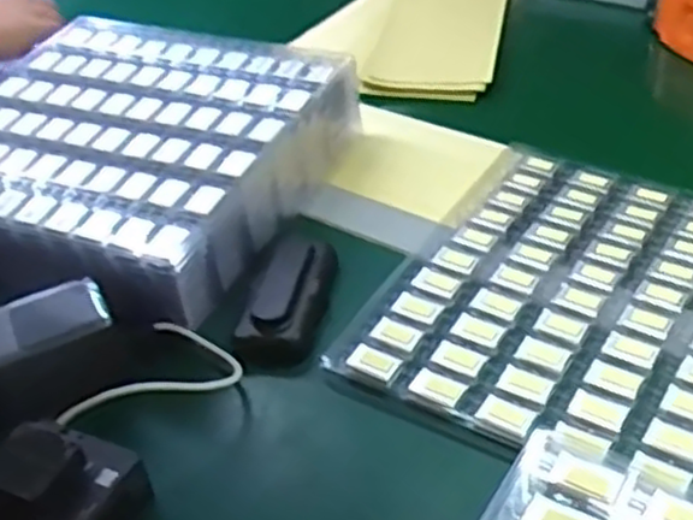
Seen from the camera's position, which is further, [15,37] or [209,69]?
[15,37]

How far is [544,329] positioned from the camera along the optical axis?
530 millimetres

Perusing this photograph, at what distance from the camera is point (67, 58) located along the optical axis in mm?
731

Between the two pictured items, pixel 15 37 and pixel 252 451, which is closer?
pixel 252 451

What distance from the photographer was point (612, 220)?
0.606m

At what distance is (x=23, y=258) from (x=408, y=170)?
322 millimetres

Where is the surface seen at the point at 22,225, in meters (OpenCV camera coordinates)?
(-0.214, -0.022, 0.573)

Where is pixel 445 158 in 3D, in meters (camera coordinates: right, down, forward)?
(0.088, -0.090, 0.786)

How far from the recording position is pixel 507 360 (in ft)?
1.686

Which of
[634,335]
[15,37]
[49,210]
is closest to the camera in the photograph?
[634,335]

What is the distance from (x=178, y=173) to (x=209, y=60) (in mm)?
151

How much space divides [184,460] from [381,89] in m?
0.400

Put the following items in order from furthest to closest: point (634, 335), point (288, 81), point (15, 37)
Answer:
point (15, 37), point (288, 81), point (634, 335)

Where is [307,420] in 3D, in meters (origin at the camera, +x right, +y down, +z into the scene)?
(-0.023, 0.093, 0.500)

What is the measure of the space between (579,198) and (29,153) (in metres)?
0.394

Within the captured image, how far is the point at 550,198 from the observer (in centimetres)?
63.3

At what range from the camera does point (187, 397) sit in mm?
505

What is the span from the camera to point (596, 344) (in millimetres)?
515

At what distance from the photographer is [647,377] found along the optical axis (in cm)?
49.2

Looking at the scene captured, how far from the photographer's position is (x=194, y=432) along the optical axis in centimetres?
51.0

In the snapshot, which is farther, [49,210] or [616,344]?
[49,210]

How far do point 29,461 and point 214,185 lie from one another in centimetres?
21.5

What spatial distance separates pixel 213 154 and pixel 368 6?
0.401 m
